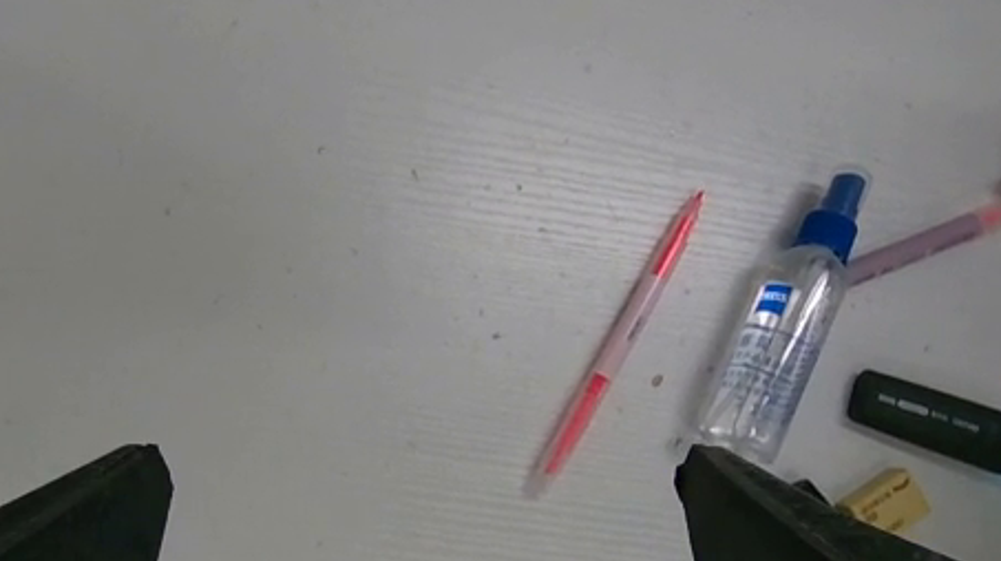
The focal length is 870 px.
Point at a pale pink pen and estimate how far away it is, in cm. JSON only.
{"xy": [664, 259], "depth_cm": 35.9}
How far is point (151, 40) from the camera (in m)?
0.337
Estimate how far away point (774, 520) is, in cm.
10.9
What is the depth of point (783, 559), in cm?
10.6
